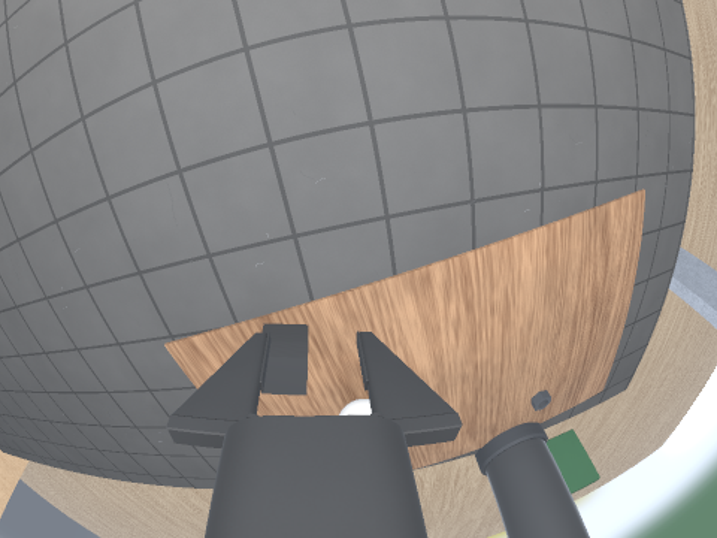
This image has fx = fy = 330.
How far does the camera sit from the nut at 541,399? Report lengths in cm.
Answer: Approx. 28.1 cm
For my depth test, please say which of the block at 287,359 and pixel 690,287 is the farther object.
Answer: Pixel 690,287
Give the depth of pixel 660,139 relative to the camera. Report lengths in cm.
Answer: Approx. 18.3 cm
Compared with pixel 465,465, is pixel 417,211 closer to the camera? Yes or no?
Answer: Yes
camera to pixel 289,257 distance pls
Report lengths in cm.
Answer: Approx. 19.2 cm
